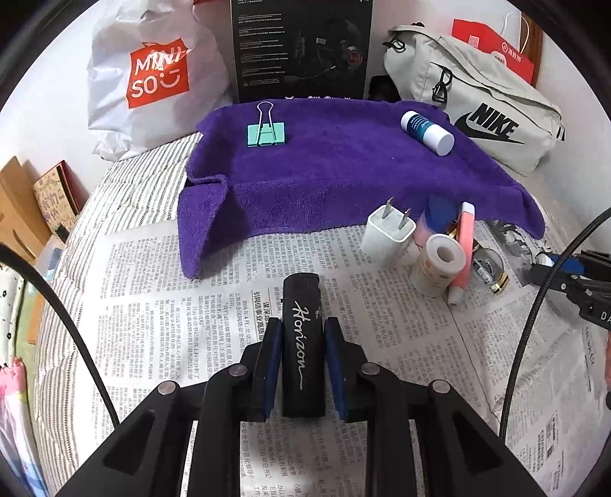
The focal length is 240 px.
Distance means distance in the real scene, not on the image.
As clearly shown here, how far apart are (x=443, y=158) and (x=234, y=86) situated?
32.5 cm

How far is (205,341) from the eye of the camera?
120mm

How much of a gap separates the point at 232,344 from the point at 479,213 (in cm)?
23.4

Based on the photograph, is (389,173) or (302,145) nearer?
(389,173)

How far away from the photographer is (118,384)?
3.87 inches

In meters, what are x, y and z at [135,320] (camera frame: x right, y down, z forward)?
(-0.110, 0.037, 0.124)

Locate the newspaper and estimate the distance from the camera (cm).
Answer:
(153, 306), 13.1 cm

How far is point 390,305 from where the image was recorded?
135 millimetres

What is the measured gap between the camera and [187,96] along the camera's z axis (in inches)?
8.68

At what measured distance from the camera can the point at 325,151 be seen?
228mm

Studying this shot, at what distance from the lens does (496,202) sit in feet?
0.54

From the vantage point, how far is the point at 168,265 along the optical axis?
14.9 cm

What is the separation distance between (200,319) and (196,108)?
0.955 feet

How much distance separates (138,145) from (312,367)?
36.4 centimetres

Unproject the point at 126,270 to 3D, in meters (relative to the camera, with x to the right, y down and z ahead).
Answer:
(-0.136, 0.004, 0.145)

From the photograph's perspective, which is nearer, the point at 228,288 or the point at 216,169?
the point at 228,288

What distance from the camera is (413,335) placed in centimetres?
12.3

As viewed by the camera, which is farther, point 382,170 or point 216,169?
point 382,170
